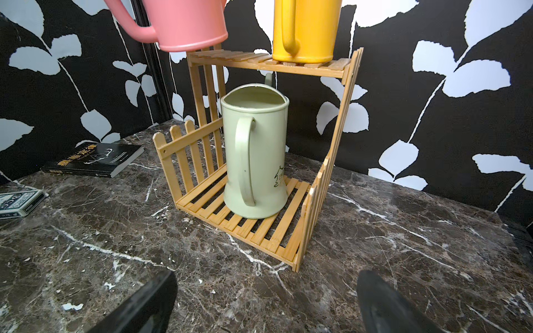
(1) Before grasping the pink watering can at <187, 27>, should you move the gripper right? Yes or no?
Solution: no
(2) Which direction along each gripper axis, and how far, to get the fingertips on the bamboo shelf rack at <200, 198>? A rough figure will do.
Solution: Move the gripper 151mm left, 161mm down and 302mm forward.
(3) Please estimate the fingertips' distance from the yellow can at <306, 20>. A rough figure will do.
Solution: approx 273mm
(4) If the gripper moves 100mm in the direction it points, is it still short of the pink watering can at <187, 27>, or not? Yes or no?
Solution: yes
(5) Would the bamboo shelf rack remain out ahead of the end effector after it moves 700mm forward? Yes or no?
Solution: no
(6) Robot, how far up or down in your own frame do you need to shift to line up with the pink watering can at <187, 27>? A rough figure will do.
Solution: Roughly 131mm up.
